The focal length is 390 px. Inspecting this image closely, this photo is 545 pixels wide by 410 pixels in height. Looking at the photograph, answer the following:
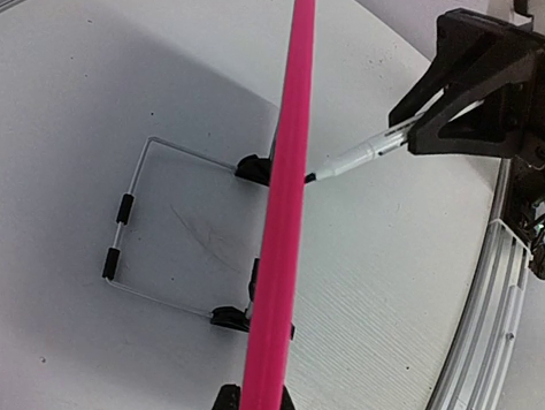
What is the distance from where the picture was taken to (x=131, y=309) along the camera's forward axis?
31.0cm

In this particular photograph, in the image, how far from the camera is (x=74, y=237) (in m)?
0.32

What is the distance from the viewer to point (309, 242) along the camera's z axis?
1.336 ft

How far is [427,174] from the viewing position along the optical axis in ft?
1.74

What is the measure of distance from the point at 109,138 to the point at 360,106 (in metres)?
0.34

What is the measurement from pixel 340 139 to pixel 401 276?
187 mm

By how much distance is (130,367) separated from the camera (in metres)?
0.29

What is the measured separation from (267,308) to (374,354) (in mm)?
360

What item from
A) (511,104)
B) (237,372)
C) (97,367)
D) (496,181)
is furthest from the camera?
(496,181)

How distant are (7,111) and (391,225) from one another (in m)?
0.46

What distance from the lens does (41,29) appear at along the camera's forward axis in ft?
1.30

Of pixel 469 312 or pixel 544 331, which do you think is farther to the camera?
pixel 544 331

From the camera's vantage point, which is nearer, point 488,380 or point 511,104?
point 511,104

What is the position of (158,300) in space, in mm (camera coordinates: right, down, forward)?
(-99, 83, 323)

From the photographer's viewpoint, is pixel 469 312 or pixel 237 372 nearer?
pixel 237 372

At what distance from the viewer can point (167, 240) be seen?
0.35m

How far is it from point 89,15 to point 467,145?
47.4cm

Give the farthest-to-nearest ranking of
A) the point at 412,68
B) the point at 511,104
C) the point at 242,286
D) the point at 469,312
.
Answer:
the point at 412,68 → the point at 469,312 → the point at 242,286 → the point at 511,104

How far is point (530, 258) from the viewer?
1.773 ft

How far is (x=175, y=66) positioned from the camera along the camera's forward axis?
1.464 ft

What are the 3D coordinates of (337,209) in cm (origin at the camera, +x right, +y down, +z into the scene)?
(7.4, 0.5, 44.1)

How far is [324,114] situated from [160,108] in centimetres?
21.3

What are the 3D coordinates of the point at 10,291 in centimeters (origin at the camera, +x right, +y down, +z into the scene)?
(-21.9, 7.4, 27.3)
